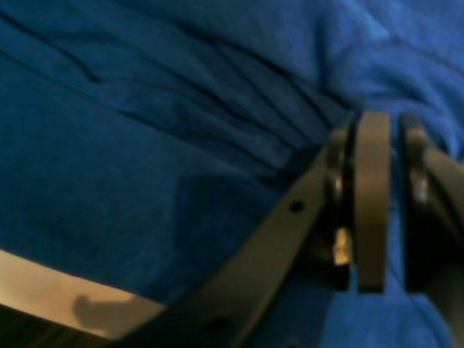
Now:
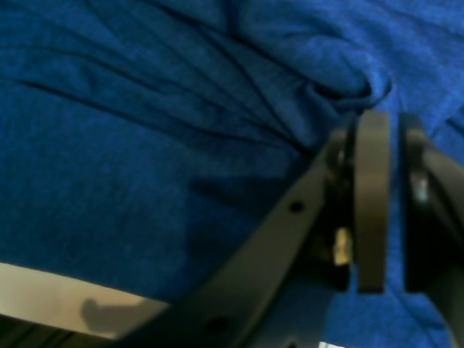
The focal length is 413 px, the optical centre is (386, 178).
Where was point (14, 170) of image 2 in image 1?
[97, 191]
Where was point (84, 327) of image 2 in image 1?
hidden
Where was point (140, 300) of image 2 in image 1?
hidden
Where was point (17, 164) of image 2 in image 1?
[101, 187]
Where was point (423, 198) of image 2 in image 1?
on the gripper
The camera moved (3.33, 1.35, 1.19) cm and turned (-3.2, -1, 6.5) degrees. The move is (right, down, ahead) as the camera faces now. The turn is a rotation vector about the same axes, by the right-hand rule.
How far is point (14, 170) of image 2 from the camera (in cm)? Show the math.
Match in image 1: (97, 191)
Lens distortion: small
Without the rotation = (97, 191) rotated by (3.2, 1, -6.5) degrees = (110, 200)
Shift in x = 110 - 14 = 96 px
Pixels from centre = 110 - 386 = -276 px
Depth = (focal length × move right - pixels from centre × move ahead) / shift = (413 × 3.33 - (-276) × 1.19) / 96 = (1375.29 - (-328.44)) / 96 = 1703.73 / 96 = 17.7 cm
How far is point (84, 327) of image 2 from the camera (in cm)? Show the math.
Match in image 1: hidden, so can't triangulate
Depth ≈ 19.4 cm
